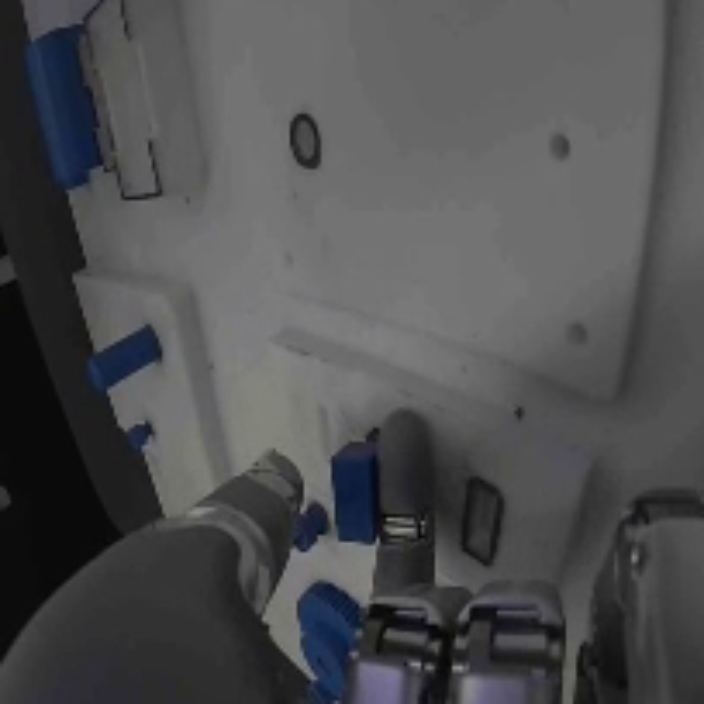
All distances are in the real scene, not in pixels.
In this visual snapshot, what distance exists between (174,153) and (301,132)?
6.5cm

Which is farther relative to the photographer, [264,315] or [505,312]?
[264,315]

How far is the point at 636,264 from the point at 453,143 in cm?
4.3

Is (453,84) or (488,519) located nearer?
(453,84)

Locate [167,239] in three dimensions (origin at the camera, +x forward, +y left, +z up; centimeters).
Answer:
(22.1, 8.7, 4.7)

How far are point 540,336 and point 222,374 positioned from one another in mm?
161

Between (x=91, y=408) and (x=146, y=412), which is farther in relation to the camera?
(x=91, y=408)

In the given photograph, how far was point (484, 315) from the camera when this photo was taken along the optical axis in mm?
112

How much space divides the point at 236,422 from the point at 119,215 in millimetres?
118

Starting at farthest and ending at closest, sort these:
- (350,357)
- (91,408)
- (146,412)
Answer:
(91,408), (146,412), (350,357)

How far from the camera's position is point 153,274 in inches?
9.49

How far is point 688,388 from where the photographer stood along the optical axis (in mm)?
89

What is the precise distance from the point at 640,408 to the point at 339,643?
0.539 feet

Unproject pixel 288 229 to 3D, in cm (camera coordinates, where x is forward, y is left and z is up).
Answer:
(14.9, 1.9, 3.1)

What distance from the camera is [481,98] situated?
0.097 m

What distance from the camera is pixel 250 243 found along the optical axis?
0.587ft

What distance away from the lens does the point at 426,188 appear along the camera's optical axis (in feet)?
0.369

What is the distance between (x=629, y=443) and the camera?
0.334 ft

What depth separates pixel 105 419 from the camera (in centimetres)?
45.4

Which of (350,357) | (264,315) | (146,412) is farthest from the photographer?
(146,412)

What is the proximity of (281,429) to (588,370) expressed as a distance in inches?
5.46

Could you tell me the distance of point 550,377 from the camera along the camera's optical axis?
0.112 metres

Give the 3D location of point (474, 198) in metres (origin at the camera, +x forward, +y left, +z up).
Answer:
(0.105, -0.027, 0.028)
